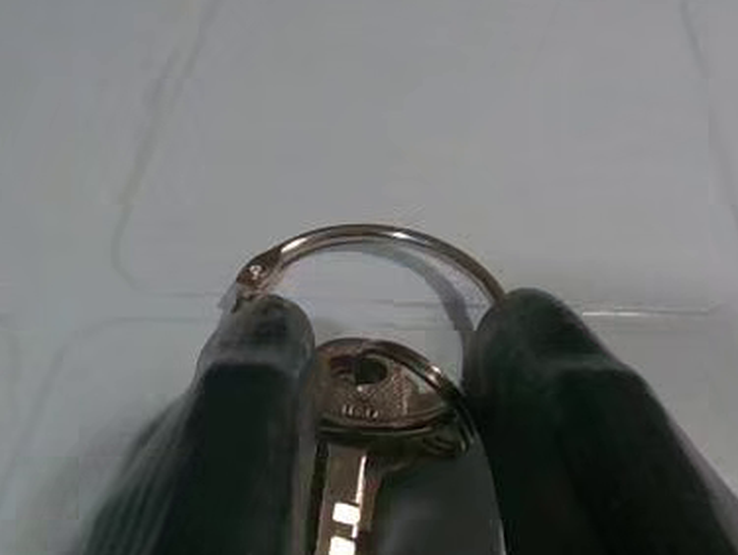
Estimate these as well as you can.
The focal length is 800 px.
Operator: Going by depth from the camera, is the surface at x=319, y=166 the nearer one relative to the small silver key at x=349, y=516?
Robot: no
